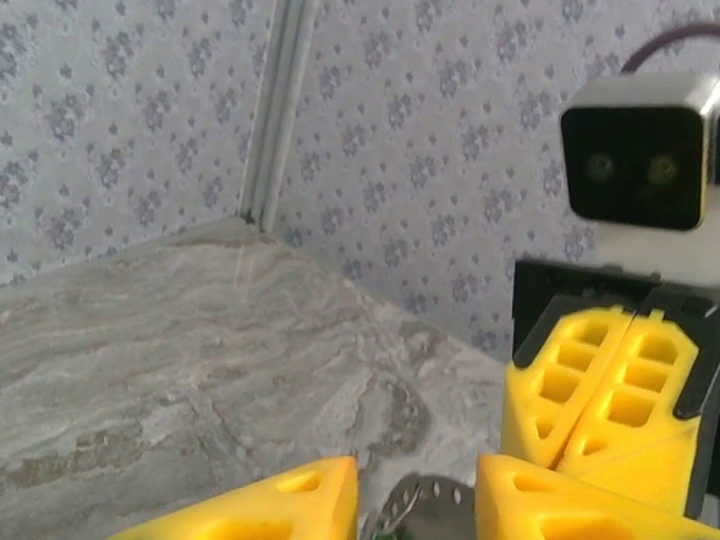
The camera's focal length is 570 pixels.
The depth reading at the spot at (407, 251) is 83.0 centimetres.
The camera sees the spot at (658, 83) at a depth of 15.7 centimetres.
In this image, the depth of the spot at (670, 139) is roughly 15.1 centimetres.
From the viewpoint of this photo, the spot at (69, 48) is 58.0 centimetres away.
